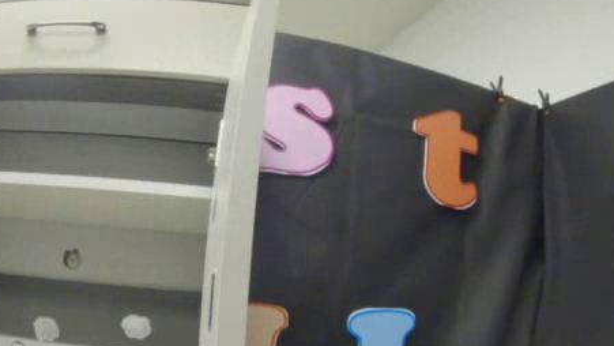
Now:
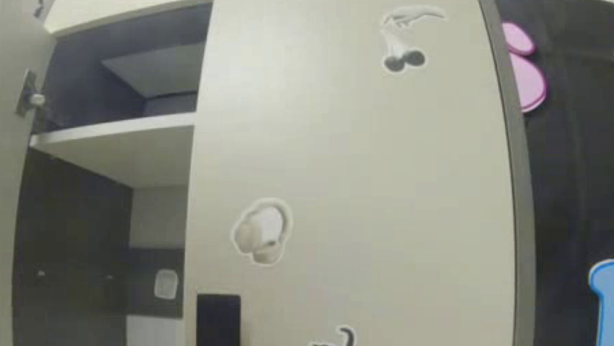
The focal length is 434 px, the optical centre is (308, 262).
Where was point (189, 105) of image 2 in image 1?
[19, 146]
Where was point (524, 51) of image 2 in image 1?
[323, 117]
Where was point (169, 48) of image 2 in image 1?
[8, 100]
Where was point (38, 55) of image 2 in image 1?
out of view
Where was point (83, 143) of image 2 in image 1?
out of view
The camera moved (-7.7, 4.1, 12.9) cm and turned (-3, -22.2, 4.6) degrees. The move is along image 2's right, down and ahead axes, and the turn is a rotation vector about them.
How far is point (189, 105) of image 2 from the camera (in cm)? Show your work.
Same point in image 1: (19, 146)
Lens distortion: too large to triangulate
Depth by eye ≈ 66.6 cm
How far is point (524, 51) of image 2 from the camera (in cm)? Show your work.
Same point in image 1: (323, 117)
Lens distortion: too large to triangulate
Depth by eye ≈ 66.7 cm
